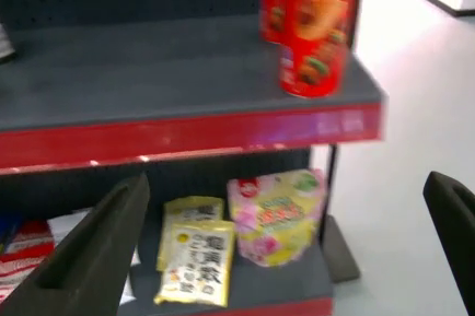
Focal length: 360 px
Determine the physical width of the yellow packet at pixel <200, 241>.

roughly 11.6cm

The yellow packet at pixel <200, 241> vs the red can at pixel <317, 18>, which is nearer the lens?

the red can

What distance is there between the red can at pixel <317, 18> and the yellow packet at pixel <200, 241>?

roughly 52.3cm

